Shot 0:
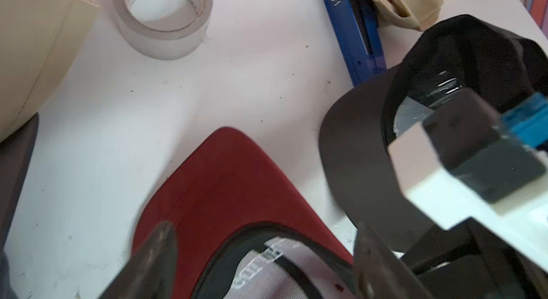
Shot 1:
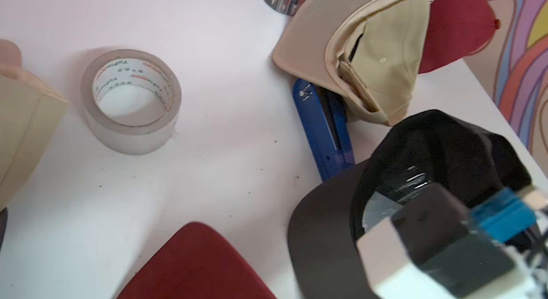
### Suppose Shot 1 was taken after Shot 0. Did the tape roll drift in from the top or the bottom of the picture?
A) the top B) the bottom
A) the top

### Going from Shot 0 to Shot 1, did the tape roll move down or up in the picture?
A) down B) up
A) down

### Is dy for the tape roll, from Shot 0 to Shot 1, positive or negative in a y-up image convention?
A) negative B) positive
A) negative

